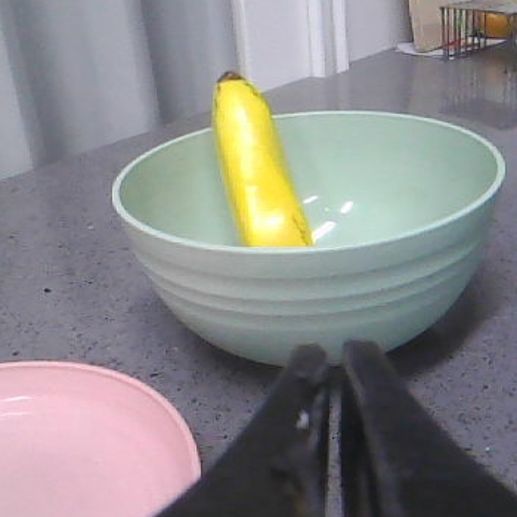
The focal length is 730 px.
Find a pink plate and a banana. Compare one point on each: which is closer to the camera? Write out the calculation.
Pink plate: at (2, 473), depth ≈ 31.0 cm
Banana: at (262, 194), depth ≈ 39.4 cm
Comparison: 31.0 < 39.4
Closer to the camera: pink plate
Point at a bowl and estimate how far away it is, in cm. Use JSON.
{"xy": [396, 189], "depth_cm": 44.8}
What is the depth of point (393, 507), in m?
0.067
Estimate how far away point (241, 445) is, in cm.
8.1
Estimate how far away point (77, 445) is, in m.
0.315
